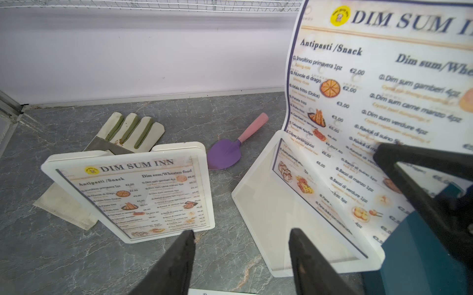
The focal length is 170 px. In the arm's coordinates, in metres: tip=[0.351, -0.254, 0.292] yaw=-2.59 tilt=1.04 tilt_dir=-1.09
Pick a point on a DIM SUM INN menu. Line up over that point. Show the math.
DIM SUM INN menu: at (148, 196)
Spot straight below the gripper: (221, 252)
Offset right in the image ~ -0.110 m
Offset up in the image ~ 0.061 m
Image right, in the arm's axes = (cos(yaw), sin(yaw)) = (cos(-2.59), sin(-2.59)) = (-0.852, -0.524)
Image up, in the arm's axes = (-sin(yaw), cos(yaw)) = (0.524, -0.852)
Move = offset right * image right + offset up * image up = -0.110 * (-0.852, -0.524) + 0.061 * (0.524, -0.852) = (0.126, 0.006) m
New position = tip + move = (0.351, -0.254) + (0.126, 0.006) = (0.477, -0.248) m
Length of the move = sqrt(0.126**2 + 0.006**2) = 0.126 m
Lined up already (within 0.02 m)? 0.126 >= 0.02, so no
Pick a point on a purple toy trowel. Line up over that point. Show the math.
Purple toy trowel: at (224, 155)
Spot straight below the gripper: (221, 252)
Offset right in the image ~ -0.004 m
Offset up in the image ~ 0.200 m
Image right, in the arm's axes = (cos(yaw), sin(yaw)) = (cos(-2.59), sin(-2.59)) = (-0.852, -0.524)
Image up, in the arm's axes = (-sin(yaw), cos(yaw)) = (0.524, -0.852)
Move = offset right * image right + offset up * image up = -0.004 * (-0.852, -0.524) + 0.200 * (0.524, -0.852) = (0.108, -0.168) m
New position = tip + move = (0.351, -0.254) + (0.108, -0.168) = (0.459, -0.422) m
Length of the move = sqrt(0.108**2 + (-0.168)**2) = 0.200 m
Lined up already (within 0.02 m)? 0.200 >= 0.02, so no
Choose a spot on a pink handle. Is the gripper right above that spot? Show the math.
Pink handle: at (260, 121)
Spot straight below the gripper: (221, 252)
Offset right in the image ~ 0.090 m
Offset up in the image ~ 0.289 m
Image right, in the arm's axes = (cos(yaw), sin(yaw)) = (cos(-2.59), sin(-2.59)) = (-0.852, -0.524)
Image up, in the arm's axes = (-sin(yaw), cos(yaw)) = (0.524, -0.852)
Move = offset right * image right + offset up * image up = 0.090 * (-0.852, -0.524) + 0.289 * (0.524, -0.852) = (0.075, -0.293) m
New position = tip + move = (0.351, -0.254) + (0.075, -0.293) = (0.426, -0.547) m
Length of the move = sqrt(0.075**2 + (-0.293)**2) = 0.302 m
Lined up (within 0.02 m)? 0.302 >= 0.02, so no
